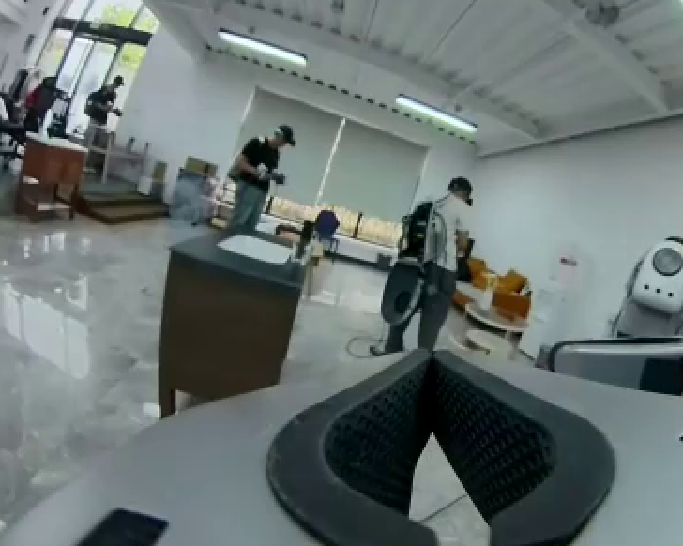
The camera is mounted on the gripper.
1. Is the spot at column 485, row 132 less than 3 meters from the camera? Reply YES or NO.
NO
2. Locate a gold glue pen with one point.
Not in view
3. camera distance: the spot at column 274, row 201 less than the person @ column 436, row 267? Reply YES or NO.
NO
